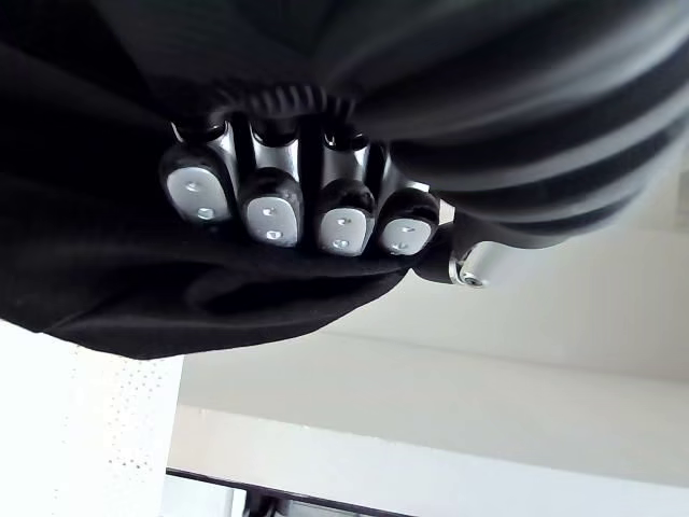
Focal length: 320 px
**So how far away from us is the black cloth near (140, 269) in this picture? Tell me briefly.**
I'd say 9.3 cm.

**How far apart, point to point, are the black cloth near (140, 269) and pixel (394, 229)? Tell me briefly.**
roughly 7.3 cm

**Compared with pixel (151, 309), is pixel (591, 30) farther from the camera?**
Nope.

